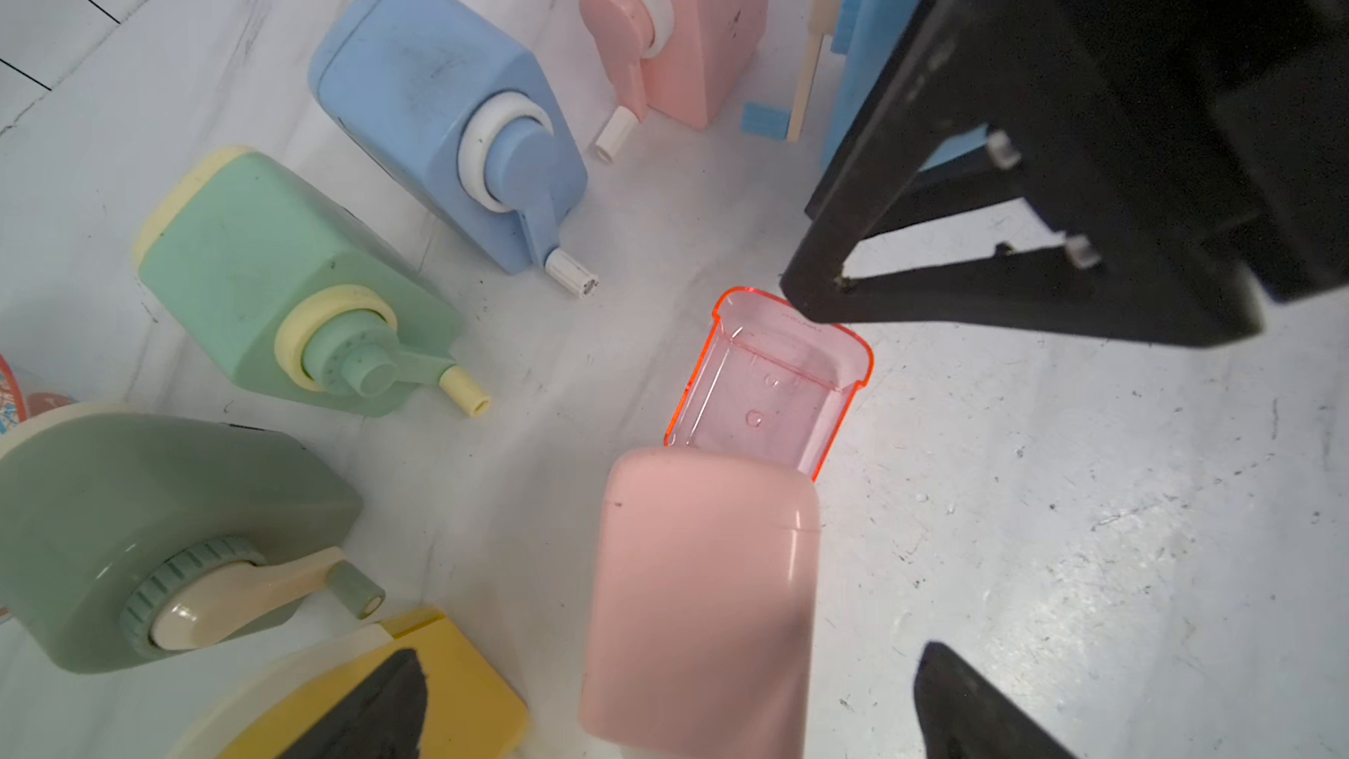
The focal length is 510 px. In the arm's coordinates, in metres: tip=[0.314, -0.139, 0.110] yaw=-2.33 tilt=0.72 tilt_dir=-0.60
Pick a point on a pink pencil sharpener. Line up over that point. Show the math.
Pink pencil sharpener: pixel (698, 598)
Spot straight below the gripper: (660, 644)
Offset right in the image ≈ 0.008 m
Offset up in the image ≈ 0.009 m
Image right, in the arm's axes = (cos(yaw), sin(yaw)) = (cos(-2.33), sin(-2.33)) = (-0.688, -0.725)
Image up, in the arm's axes = (-sin(yaw), cos(yaw)) = (0.725, -0.688)
Move = offset right × image right + offset up × image up = 0.008 × (-0.688, -0.725) + 0.009 × (0.725, -0.688) = (0.001, -0.012) m
New position = tip + move = (0.314, -0.139) + (0.001, -0.012) = (0.315, -0.151) m
Length of the move = √(0.001² + (-0.012)²) = 0.012 m
Lined up to begin with (within 0.02 m)? 0.012 < 0.02, so yes
